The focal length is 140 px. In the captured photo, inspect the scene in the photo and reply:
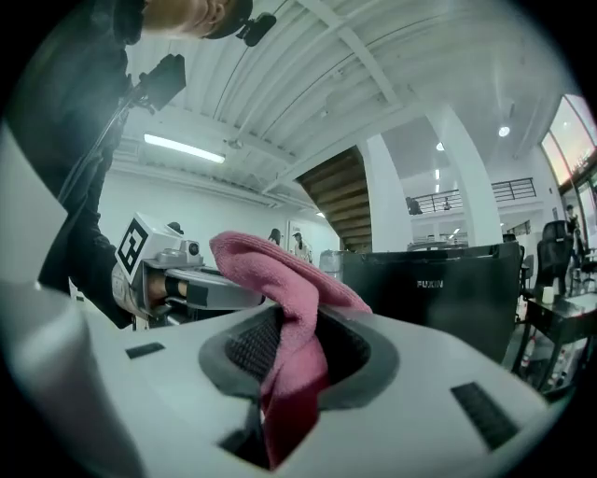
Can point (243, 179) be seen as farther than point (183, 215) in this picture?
Yes

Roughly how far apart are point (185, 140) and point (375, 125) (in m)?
2.710

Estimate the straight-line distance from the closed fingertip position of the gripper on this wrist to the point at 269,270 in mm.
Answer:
33

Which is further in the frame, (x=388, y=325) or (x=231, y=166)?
(x=231, y=166)

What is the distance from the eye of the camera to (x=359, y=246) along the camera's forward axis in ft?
10.988

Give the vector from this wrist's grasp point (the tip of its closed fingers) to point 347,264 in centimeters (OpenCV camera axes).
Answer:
(15.3, 2.8, 27.0)

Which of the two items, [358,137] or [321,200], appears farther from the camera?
[321,200]

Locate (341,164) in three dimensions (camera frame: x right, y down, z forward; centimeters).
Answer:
(76.6, -116.3, 210.8)

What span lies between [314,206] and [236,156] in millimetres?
2393

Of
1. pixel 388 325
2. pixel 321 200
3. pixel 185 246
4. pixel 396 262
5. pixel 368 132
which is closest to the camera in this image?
pixel 388 325

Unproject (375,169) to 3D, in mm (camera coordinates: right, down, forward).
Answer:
(969, -800, 1477)

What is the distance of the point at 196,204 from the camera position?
259.8 centimetres

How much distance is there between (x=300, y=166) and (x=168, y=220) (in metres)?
2.701

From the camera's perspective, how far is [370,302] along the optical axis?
30.4cm

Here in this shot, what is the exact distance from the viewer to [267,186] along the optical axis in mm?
2845

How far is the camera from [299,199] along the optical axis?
355.6 centimetres

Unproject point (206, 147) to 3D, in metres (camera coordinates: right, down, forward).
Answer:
(-1.480, -1.468, 1.907)

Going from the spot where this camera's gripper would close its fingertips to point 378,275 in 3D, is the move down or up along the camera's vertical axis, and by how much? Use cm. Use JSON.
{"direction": "down", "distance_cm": 4.3}

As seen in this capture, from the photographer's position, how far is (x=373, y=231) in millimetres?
1386

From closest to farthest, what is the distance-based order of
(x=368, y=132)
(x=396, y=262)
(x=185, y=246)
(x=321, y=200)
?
(x=185, y=246) < (x=396, y=262) < (x=368, y=132) < (x=321, y=200)

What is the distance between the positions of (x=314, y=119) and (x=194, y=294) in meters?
2.139

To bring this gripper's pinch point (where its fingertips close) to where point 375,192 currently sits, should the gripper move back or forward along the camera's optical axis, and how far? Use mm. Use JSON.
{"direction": "forward", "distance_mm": 1294}

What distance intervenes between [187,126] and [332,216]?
3070 millimetres

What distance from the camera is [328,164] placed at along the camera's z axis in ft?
7.155

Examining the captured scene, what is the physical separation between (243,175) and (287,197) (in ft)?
3.690

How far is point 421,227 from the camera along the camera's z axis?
5.093 metres

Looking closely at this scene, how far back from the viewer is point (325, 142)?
1712mm
